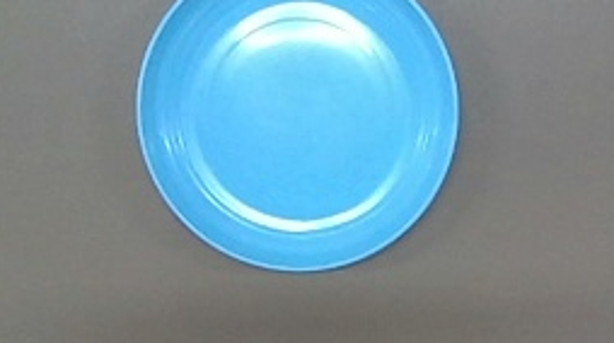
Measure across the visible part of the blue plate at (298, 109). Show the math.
Real size ~ 19.8 cm
Opposite edges: (136, 111), (460, 111)
Apparent size = 460 - 136 = 324 px
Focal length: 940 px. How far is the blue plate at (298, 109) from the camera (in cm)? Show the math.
Depth = focal length * real size / apparent size = 940 * 19.8 / 324 = 57.4 cm
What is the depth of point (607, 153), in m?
0.603
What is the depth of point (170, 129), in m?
0.583
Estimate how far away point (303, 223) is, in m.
0.599
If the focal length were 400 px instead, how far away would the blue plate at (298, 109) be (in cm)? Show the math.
Depth = focal length * real size / apparent size = 400 * 19.8 / 324 = 24.4 cm
